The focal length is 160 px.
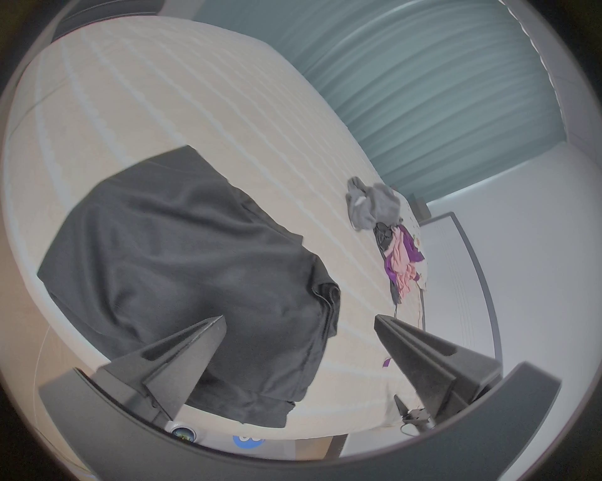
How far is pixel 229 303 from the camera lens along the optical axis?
0.483 feet

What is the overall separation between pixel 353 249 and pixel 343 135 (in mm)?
733

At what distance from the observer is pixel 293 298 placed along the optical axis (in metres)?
0.203

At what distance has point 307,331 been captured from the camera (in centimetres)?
20.1

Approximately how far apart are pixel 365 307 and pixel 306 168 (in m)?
0.356

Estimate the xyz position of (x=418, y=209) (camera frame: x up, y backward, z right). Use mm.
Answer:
(311, -1356, 1152)

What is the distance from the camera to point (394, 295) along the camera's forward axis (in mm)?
507

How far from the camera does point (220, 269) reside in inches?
5.93

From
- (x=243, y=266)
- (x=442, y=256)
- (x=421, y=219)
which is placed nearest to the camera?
(x=243, y=266)

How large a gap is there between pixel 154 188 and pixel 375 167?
171.0 cm

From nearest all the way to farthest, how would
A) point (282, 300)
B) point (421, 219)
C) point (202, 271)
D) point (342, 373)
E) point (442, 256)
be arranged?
point (202, 271) < point (282, 300) < point (342, 373) < point (442, 256) < point (421, 219)

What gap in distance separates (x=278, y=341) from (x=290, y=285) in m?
0.071

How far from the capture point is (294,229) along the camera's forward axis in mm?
265

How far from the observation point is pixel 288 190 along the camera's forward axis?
11.25 inches

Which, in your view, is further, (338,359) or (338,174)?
(338,174)

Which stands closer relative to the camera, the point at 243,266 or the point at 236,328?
the point at 236,328

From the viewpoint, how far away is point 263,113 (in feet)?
1.024

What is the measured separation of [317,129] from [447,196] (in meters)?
1.631

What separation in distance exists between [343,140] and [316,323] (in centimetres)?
83.0

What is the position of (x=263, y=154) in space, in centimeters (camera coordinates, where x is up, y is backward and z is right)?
(15.6, -26.8, -6.7)

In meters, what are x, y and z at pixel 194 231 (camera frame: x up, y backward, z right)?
(0.009, -0.141, -0.103)

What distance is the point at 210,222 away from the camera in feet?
0.509

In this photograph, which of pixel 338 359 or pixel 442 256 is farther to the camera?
pixel 442 256
